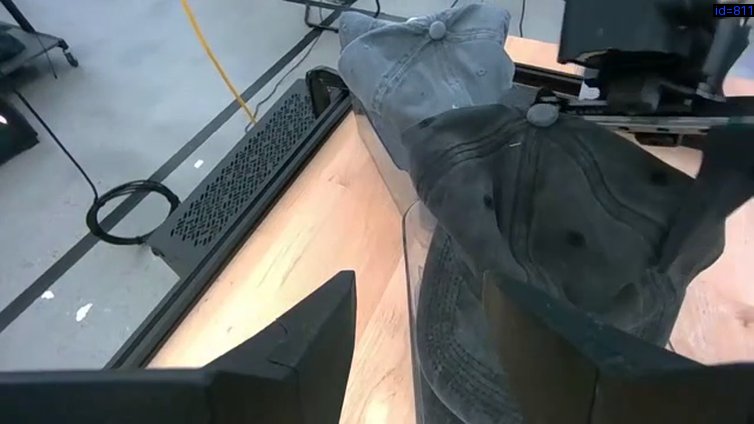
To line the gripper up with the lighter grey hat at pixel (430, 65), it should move 3.6 cm to the right and 6.6 cm up.
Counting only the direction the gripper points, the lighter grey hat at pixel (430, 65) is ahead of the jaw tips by 28.3 cm.
